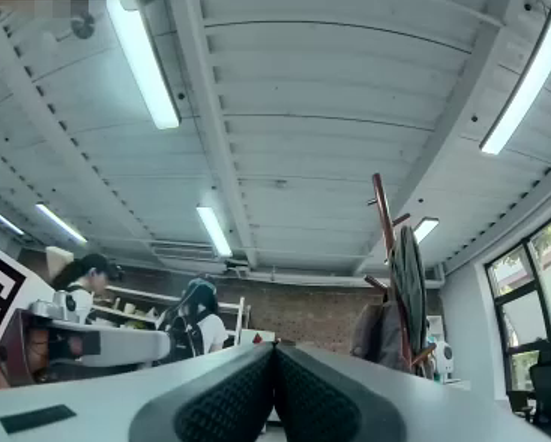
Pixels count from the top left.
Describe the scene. A low, wide-angle view shows a room with a white beamed ceiling, long lights and a brick wall at the back. Two dark-haired people are on the left near white equipment, and a wooden stand with dark items hanging on it is right of centre. Dark textured gripper fingers reach in from the bottom, and a window lets in daylight on the right.
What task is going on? Unclear; the gripper appears empty.
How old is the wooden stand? The photo can't show how old the wooden stand is.
What's the depth to point 267,197? Seen from the camera, point 267,197 lies at a depth of 2.78 m.
